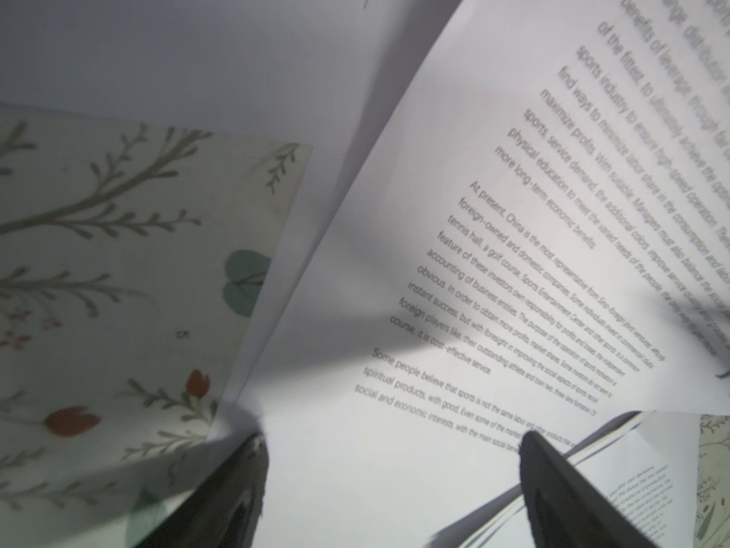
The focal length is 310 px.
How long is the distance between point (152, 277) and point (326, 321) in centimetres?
4.7

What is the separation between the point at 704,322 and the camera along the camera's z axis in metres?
0.128

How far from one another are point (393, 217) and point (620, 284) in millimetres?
103

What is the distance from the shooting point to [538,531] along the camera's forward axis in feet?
0.260

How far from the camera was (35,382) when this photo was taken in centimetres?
8.1

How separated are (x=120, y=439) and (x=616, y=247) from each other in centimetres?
17.5

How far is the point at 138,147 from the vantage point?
0.262 ft

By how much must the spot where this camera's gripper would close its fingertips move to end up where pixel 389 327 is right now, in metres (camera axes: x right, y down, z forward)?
(0.001, -0.033, 0.014)

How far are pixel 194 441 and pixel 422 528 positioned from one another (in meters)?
0.096

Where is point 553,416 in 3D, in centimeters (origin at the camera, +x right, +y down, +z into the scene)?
(9.1, 6.4, 14.0)

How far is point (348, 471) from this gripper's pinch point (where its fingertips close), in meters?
0.027

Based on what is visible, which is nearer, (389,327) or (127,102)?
(127,102)

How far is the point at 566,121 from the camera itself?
0.319 ft

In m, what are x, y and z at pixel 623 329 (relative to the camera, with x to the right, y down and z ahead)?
(0.118, 0.023, 0.129)

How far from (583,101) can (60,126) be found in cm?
14.3

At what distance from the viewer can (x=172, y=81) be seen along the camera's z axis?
0.262 feet

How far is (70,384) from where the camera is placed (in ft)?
0.272

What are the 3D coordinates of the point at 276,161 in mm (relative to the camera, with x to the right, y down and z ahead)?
(-24, -30, 90)

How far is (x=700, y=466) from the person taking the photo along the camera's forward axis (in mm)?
213

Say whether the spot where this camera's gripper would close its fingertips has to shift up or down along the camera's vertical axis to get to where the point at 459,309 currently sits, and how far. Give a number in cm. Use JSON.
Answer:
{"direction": "up", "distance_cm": 3.8}

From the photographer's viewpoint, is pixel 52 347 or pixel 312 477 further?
pixel 312 477

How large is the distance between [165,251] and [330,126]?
55 mm

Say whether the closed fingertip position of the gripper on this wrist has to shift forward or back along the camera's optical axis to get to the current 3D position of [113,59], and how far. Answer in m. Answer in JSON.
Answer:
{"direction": "back", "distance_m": 0.018}

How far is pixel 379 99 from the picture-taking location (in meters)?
0.093
